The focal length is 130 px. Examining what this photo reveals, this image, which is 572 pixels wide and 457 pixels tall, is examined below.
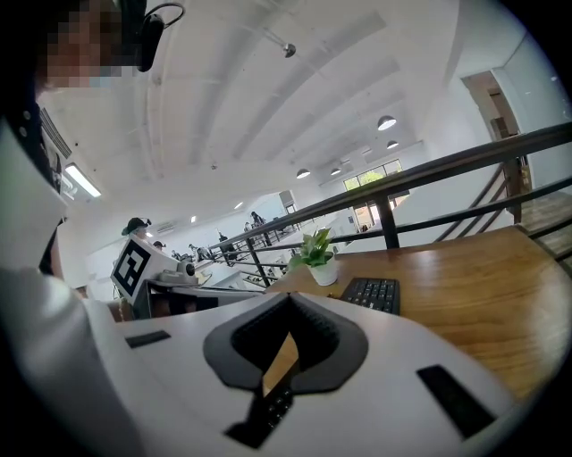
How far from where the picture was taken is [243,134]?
122.09 inches

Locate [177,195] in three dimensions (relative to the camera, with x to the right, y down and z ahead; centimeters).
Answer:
(-343.5, -93.6, 337.1)

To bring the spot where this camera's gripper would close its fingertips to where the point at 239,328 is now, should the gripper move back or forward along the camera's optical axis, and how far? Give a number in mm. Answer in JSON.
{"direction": "back", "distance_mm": 48}

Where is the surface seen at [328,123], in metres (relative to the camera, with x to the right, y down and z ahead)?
(1.231, -3.303, 3.626)

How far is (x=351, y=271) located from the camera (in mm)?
474

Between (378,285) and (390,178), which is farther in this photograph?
(390,178)

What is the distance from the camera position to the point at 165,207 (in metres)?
3.272

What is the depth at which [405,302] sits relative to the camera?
0.235 m

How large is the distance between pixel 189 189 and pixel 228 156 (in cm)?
159.8

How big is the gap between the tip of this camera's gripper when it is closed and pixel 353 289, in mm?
317

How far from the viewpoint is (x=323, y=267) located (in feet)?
1.382

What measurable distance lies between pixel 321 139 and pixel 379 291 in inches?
214.21

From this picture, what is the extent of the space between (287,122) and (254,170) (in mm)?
2058

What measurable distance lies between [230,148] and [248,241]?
10.786 feet

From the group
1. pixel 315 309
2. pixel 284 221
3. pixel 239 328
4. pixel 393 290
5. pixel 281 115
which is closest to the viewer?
pixel 239 328

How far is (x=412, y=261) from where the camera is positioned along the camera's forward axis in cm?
35.2

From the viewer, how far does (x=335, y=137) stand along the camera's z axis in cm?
440.7

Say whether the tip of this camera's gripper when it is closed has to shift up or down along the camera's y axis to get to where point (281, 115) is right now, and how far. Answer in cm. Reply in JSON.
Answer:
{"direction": "up", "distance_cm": 295.8}

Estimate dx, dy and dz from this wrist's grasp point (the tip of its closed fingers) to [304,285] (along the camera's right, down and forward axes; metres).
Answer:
(0.065, 0.185, 0.413)

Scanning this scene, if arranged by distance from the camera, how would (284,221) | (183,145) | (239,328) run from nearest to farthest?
(239,328) < (284,221) < (183,145)

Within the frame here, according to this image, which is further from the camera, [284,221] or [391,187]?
[284,221]

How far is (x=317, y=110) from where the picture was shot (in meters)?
3.056

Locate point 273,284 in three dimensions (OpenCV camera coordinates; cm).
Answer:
(-8.3, 28.3, 62.8)

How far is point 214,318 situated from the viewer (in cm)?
6.0

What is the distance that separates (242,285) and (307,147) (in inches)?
206.93

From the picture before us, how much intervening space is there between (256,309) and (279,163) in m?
5.727
